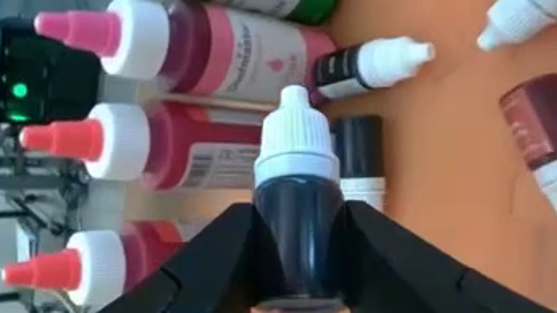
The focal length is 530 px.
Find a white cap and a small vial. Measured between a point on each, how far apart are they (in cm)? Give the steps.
White cap: at (294, 131), depth ~ 10.5 cm
Small vial: at (549, 129), depth ~ 14.1 cm
Gap across the image ~ 7.2 cm
Depth gap = 14.1 - 10.5 = 3.6 cm
Straight-line distance = sqrt(gap across the image**2 + depth gap**2) = sqrt(7.2**2 + 3.6**2) = 8.0 cm
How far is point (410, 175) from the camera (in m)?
0.191
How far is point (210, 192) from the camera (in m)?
0.215
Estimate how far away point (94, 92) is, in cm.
259.6
